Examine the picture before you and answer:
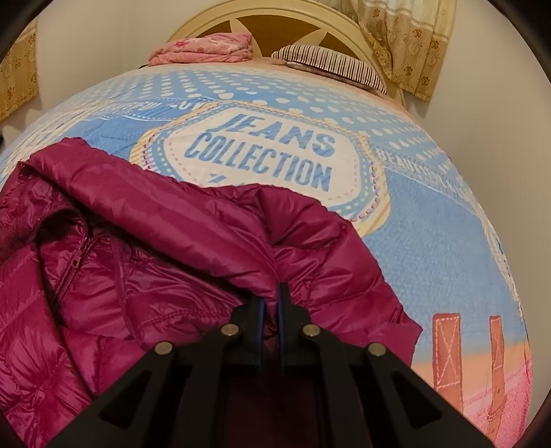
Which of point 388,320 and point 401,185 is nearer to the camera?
point 388,320

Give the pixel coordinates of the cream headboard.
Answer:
(275, 13)

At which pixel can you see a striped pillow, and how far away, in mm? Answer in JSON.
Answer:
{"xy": [331, 62], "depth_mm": 875}

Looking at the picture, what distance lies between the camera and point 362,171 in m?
0.27

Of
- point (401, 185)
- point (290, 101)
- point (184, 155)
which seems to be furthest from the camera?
point (290, 101)

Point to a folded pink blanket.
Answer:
(205,48)

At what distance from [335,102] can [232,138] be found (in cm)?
38.9

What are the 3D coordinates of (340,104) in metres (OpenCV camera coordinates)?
(0.178, -0.327, 0.502)

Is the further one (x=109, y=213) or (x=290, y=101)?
(x=290, y=101)

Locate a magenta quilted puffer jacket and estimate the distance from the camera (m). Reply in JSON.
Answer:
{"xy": [143, 248], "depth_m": 0.116}

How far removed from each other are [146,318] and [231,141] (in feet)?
0.76

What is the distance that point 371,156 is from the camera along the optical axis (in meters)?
0.31

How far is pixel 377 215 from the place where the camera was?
21.5 centimetres

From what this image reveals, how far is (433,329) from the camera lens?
0.438 feet

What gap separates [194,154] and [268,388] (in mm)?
240

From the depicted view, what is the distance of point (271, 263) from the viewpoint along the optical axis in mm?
126

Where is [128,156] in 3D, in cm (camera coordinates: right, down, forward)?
(-18.3, -8.8, 21.4)

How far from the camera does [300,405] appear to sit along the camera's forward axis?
7.6 cm

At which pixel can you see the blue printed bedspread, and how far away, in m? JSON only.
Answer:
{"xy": [432, 213], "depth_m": 0.246}

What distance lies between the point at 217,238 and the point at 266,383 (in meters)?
0.08

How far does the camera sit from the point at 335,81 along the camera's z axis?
86.0 centimetres

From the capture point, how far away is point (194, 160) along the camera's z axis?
22.4 centimetres
